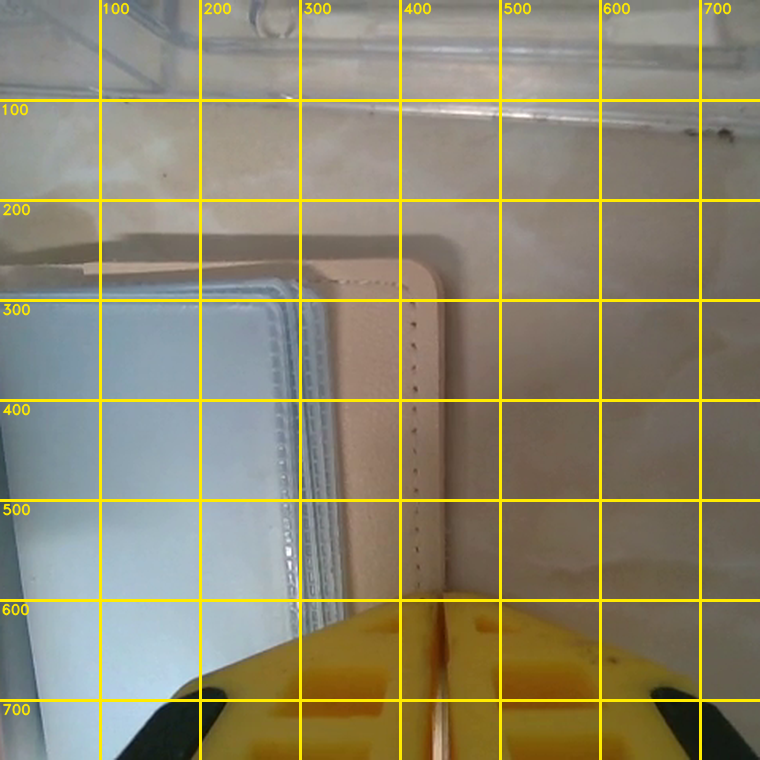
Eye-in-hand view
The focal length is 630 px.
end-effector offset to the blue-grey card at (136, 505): Left: 49 millimeters, up: 12 millimeters, forward: 13 millimeters.
